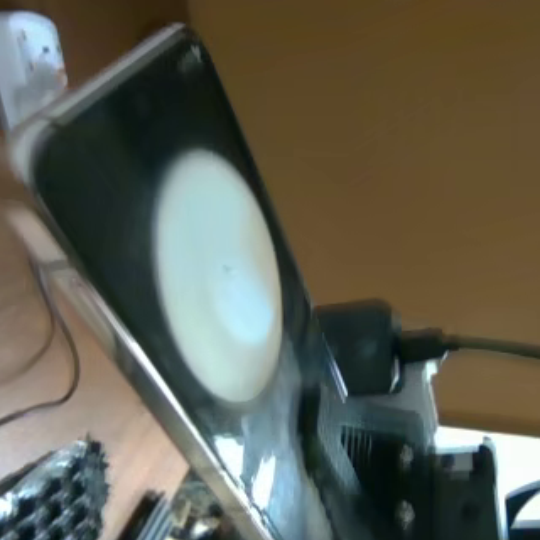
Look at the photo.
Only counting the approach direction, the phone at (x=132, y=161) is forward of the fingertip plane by 1.7 cm.
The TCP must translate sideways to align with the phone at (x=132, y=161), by 3.4 cm left.
